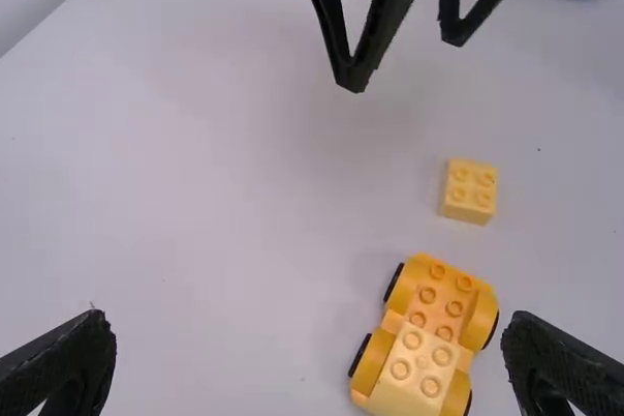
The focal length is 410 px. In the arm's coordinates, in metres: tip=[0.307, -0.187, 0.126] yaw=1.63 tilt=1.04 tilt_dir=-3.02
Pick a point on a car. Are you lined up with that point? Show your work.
Car: pixel (426, 345)
Spot straight below the gripper: (336, 402)
Error right in the image ~ 0.049 m
Error up in the image ~ 0.022 m
Image right, in the arm's axes = (cos(yaw), sin(yaw)) = (cos(1.63), sin(1.63)) = (-0.059, 0.998)
Image up, in the arm's axes = (-sin(yaw), cos(yaw)) = (-0.998, -0.059)
Move = error right * image right + error up * image up = 0.049 * (-0.059, 0.998) + 0.022 * (-0.998, -0.059) = (-0.025, 0.048) m
Goal = tip + move = (0.307, -0.187) + (-0.025, 0.048) = (0.282, -0.139) m
Length of the move = sqrt((-0.025)**2 + 0.048**2) = 0.054 m
Lined up (within 0.02 m)? 0.054 >= 0.02, so no
